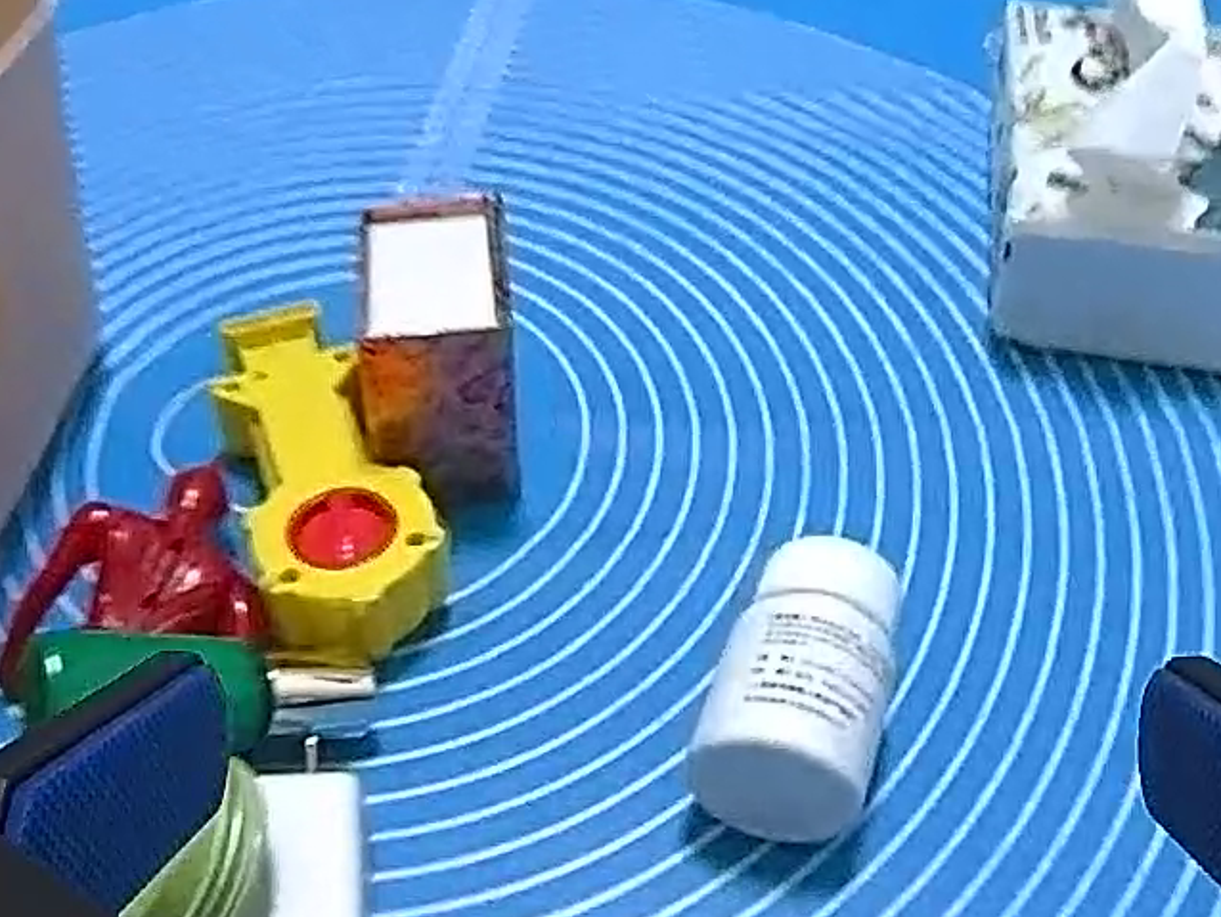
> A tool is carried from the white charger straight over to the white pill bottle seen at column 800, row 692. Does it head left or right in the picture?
right
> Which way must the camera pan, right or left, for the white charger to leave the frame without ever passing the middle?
right
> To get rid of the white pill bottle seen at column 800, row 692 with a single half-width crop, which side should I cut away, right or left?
right
